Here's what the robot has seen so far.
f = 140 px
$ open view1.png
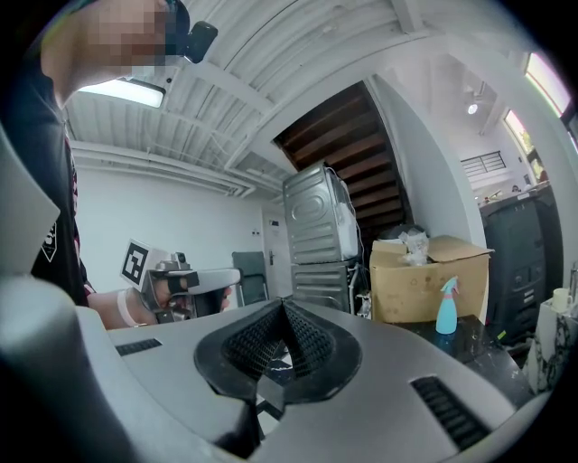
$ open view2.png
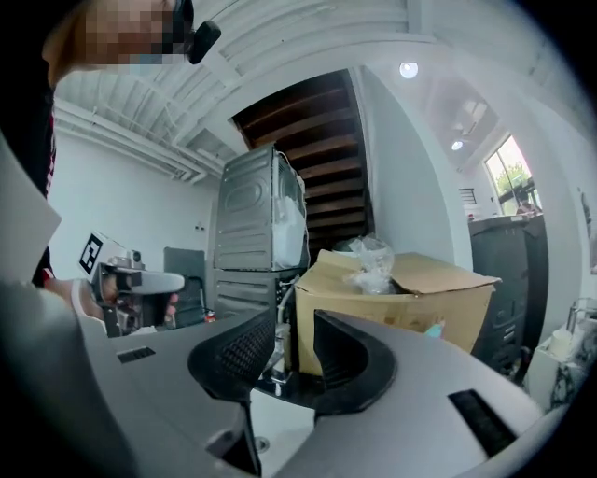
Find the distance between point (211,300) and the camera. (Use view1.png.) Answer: about 19 centimeters
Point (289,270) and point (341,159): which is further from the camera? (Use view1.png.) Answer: point (289,270)
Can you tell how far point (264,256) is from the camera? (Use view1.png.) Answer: about 275 centimeters
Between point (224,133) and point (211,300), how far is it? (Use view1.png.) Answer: about 216 centimeters
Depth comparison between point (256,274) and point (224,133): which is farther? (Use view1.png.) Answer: point (256,274)
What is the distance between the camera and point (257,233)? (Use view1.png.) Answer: about 283 centimeters
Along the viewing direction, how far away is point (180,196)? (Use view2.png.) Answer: about 184 centimeters
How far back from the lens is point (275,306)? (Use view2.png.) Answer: about 68 centimeters
